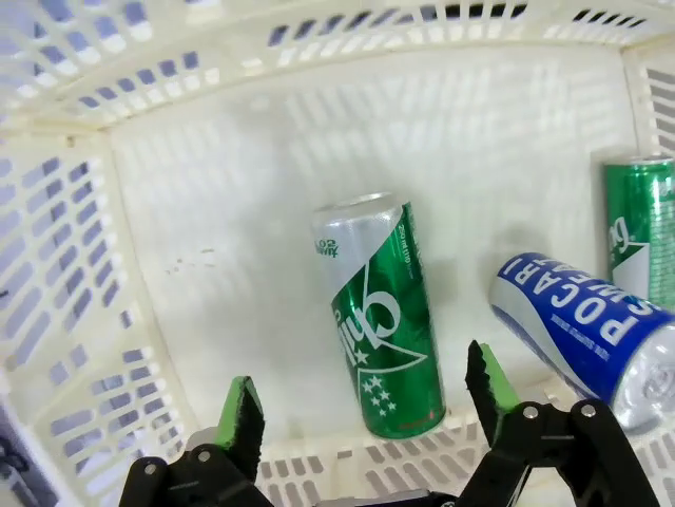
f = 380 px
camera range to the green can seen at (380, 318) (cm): 18.0
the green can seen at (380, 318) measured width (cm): 4.8
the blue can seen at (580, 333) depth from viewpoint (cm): 13.5
